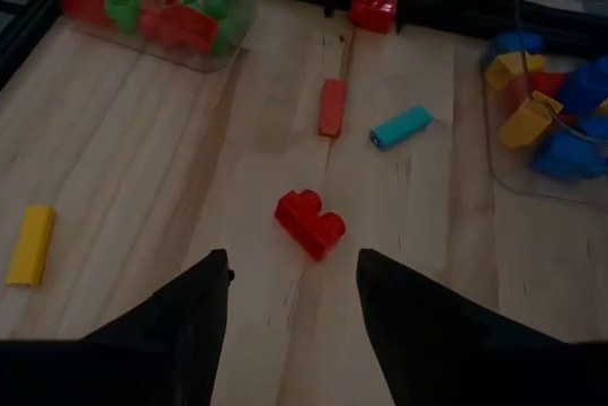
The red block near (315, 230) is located 22 cm from the end effector's fingertips.
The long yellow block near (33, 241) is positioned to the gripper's left.
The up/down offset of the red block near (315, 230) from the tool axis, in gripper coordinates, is 8 cm down.
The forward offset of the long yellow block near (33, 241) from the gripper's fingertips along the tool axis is 20 cm.
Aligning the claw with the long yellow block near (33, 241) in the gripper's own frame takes 22 cm left and 9 cm down.
